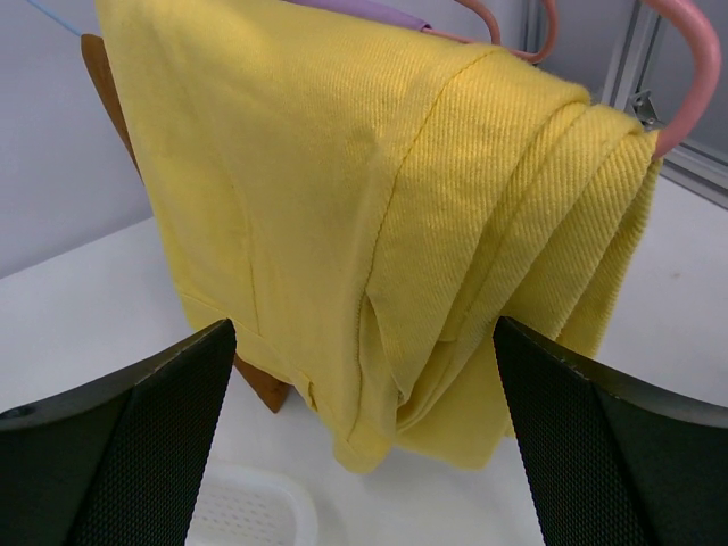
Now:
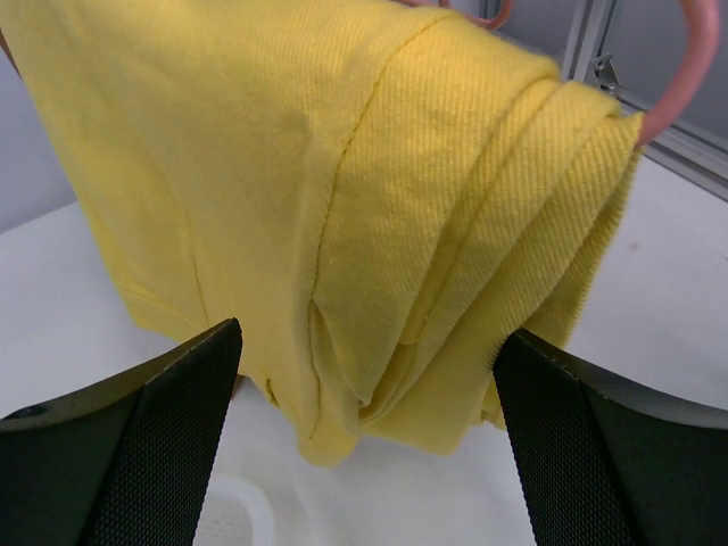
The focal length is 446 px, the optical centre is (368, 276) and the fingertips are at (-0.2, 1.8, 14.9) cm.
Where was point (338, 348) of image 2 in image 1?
[385, 338]
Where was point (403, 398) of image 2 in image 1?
[439, 401]
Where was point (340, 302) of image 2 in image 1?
[391, 293]
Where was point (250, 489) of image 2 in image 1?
[297, 490]
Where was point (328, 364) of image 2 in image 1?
[372, 358]
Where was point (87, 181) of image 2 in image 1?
[164, 192]
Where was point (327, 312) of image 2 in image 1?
[377, 303]
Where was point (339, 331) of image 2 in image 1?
[387, 322]
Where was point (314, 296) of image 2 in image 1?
[367, 288]
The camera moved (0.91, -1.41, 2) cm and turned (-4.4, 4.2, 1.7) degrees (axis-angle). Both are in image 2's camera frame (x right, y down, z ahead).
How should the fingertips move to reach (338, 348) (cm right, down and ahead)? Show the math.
Same point in image 1: (385, 338)
Lens distortion: small
Corrected for the turn = (385, 338) rotated by (4.4, -4.2, -1.7) degrees = (354, 303)
Shift in y = 303 - 348 = -45 px
Pixels from centre = 303 - 276 = 27 px
Depth = (focal length × move down - pixels from centre × move ahead) / shift = (446 × (-1.41) - 27 × 2) / (-45) = (-628.86 - 54) / (-45) = -682.86 / (-45) = 15.2 cm
Right of the camera = (x - centre x) × depth / focal length = (338 - 368) × 15.2 / 446 = -1.0 cm
Down from the camera = (y - centre y) × depth / focal length = (348 - 276) × 15.2 / 446 = 2.5 cm
From the fingertips = (right, down, depth) - fingertips = (-1.0, 2.5, 15.2) - (-0.2, 1.8, 14.9) = (-0.8, 0.7, 0.3) cm
Would the fingertips close on that exact spot? yes
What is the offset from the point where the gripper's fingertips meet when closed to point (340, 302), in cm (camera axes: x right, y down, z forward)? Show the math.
Same point in image 1: (391, 293)
Lens distortion: small
Corrected for the turn = (391, 293) rotated by (4.4, -4.2, -1.7) degrees = (358, 259)
Shift in y = 259 - 302 = -43 px
Pixels from centre = 259 - 276 = -17 px
Depth = (focal length × move down - pixels from centre × move ahead) / shift = (446 × (-1.41) - (-17) × 2) / (-43) = (-628.86 - (-34)) / (-43) = -594.86 / (-43) = 13.8 cm
Right of the camera = (x - centre x) × depth / focal length = (340 - 368) × 13.8 / 446 = -0.9 cm
Down from the camera = (y - centre y) × depth / focal length = (302 - 276) × 13.8 / 446 = 0.8 cm
From the fingertips = (right, down, depth) - fingertips = (-0.9, 0.8, 13.8) - (-0.2, 1.8, 14.9) = (-0.7, -1.0, -1.1) cm
Would the fingertips close on that exact spot? maybe
